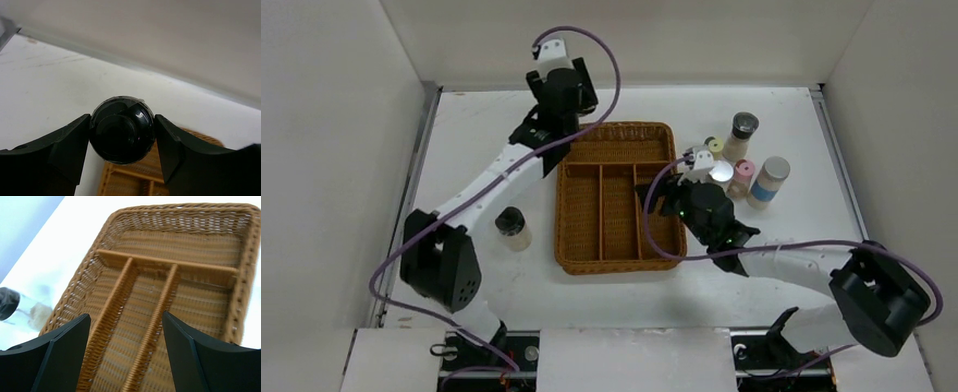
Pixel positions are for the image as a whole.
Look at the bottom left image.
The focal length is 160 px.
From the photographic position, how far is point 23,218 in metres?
0.602

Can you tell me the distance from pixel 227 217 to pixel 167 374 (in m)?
0.277

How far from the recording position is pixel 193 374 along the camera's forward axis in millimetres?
77

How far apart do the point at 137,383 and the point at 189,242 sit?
272 mm

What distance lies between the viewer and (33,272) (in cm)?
49.0

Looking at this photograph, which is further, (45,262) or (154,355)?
(45,262)

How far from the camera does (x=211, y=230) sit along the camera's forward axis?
0.304 metres

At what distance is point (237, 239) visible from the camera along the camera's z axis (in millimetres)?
281

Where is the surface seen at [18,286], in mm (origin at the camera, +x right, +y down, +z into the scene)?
(-345, -27, 486)

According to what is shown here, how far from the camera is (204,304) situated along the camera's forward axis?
25.9cm

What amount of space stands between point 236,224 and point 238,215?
16 mm

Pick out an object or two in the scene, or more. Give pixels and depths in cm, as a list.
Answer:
- wicker tray (175,210): 30.5 cm

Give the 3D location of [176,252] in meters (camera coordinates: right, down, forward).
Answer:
(0.091, -0.085, 0.321)

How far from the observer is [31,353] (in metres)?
0.063

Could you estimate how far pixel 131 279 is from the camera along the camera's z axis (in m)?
0.308

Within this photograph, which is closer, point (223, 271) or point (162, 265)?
point (223, 271)

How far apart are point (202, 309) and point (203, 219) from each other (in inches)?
6.69
